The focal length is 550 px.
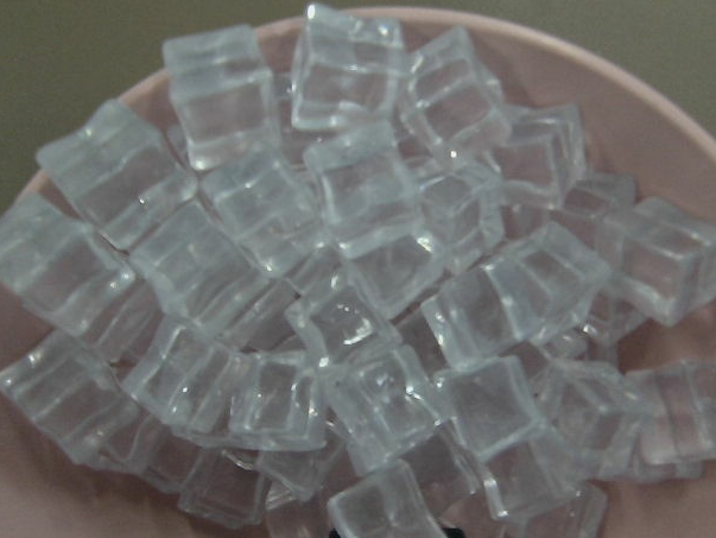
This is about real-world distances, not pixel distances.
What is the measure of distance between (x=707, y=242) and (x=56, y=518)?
7.41 inches

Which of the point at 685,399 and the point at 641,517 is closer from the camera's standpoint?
the point at 685,399

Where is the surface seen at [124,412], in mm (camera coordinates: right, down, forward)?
(-67, 41, 158)

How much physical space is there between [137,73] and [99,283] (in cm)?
13.4

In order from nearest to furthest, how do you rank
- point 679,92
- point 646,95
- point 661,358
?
point 646,95 → point 661,358 → point 679,92

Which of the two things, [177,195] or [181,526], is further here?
[181,526]

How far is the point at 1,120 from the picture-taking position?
235 mm

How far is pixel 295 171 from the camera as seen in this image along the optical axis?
0.14 meters

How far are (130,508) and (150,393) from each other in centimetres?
5.0

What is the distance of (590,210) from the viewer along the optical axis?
6.07 inches

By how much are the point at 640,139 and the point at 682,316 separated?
0.05 metres

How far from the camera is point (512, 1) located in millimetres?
237

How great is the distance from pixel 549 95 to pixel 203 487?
15.8 cm

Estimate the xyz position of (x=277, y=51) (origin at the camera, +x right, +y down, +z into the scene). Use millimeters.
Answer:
(-21, -55, 140)

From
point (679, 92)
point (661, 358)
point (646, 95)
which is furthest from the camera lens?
point (679, 92)

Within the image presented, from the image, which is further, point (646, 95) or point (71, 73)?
point (71, 73)

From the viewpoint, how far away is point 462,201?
146 millimetres

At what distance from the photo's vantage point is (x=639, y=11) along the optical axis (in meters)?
0.23

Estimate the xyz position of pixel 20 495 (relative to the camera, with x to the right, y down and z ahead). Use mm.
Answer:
(-92, 62, 150)

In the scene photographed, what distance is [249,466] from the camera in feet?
0.60

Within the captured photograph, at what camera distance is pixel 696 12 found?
23.4cm

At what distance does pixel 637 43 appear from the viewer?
0.23m

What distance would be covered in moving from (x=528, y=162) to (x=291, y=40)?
0.07 metres
